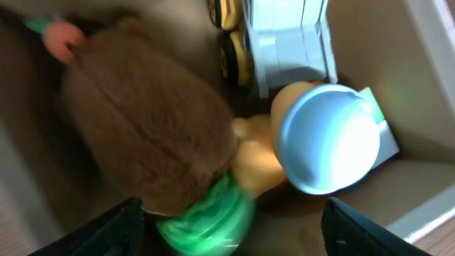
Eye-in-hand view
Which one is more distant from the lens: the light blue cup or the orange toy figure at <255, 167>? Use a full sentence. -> When the light blue cup and the orange toy figure at <255, 167> are compared by camera distance, the farther is the orange toy figure.
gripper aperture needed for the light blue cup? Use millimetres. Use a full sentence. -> The span of the light blue cup from edge to edge is 46 millimeters.
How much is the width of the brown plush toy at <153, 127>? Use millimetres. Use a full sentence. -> Width-wise, the brown plush toy at <153, 127> comes in at 63 millimeters.
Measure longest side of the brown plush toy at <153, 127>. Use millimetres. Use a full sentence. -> The overall length of the brown plush toy at <153, 127> works out to 93 millimeters.
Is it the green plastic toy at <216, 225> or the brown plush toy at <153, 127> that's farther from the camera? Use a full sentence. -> Between the brown plush toy at <153, 127> and the green plastic toy at <216, 225>, the one that lies farther from the camera is the green plastic toy.
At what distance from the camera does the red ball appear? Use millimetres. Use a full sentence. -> Along the camera's viewing axis, the red ball is 125 millimeters out.
